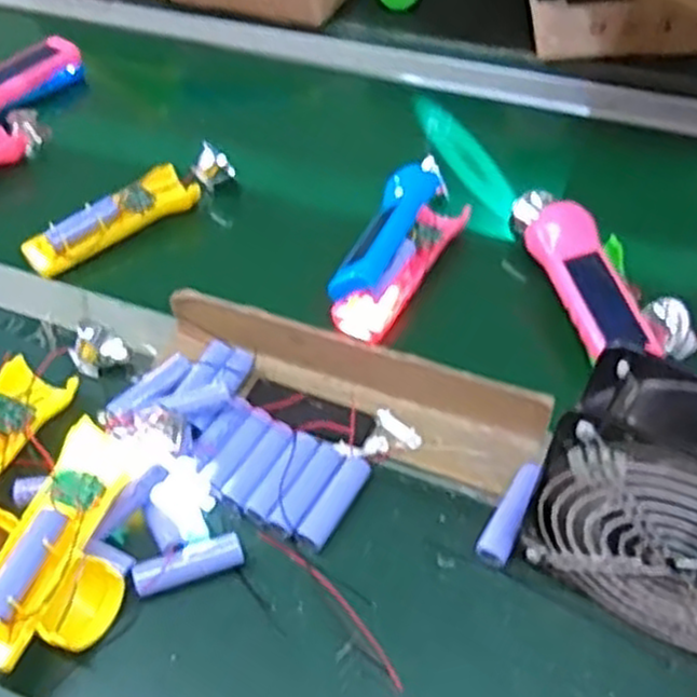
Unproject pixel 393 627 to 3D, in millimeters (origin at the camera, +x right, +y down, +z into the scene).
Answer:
(25, 161, 465)

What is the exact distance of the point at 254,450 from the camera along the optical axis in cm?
52.7

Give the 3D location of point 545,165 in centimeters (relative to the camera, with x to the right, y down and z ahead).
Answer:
(22.4, -21.0, 96.3)

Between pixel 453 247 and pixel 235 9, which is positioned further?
pixel 235 9

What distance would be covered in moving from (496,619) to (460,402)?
5.67 inches

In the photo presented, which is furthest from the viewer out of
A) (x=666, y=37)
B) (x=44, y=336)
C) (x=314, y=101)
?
(x=314, y=101)

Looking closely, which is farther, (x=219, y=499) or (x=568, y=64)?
(x=568, y=64)

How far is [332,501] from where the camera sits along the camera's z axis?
0.507 metres

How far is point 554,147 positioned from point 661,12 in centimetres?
17.5

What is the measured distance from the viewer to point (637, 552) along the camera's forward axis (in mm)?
417

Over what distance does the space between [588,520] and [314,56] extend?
2.221ft

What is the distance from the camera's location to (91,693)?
43.6 centimetres

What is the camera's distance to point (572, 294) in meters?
0.604

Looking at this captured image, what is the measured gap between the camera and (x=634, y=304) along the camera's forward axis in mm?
606

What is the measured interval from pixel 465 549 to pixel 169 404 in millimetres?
210

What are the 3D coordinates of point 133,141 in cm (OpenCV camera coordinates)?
(-31.1, -29.7, 115.3)

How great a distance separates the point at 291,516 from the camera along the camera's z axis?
19.59 inches

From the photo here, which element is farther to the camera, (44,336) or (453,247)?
(453,247)

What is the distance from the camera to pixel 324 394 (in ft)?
1.883

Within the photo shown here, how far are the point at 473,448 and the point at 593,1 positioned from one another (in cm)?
50.8

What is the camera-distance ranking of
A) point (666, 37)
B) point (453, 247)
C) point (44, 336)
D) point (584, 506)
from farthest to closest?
point (666, 37), point (453, 247), point (44, 336), point (584, 506)

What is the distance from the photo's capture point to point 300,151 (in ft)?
3.722

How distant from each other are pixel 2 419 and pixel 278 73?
67.6cm
